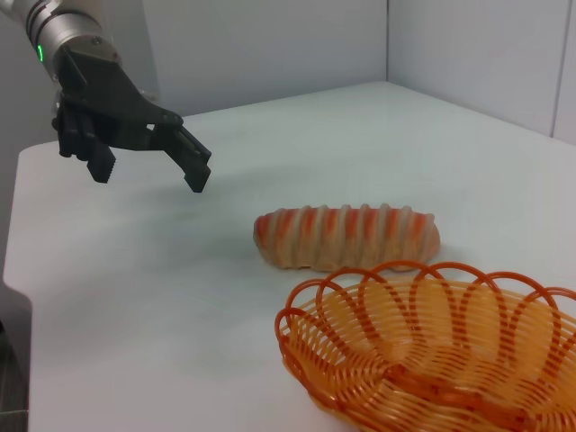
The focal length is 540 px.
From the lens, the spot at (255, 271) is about 17.9 in away.
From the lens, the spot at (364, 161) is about 26.0 in away.
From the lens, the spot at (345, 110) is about 34.2 in away.
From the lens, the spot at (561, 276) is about 16.1 in away.
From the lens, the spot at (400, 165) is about 25.3 in away.
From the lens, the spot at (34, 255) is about 20.4 in away.
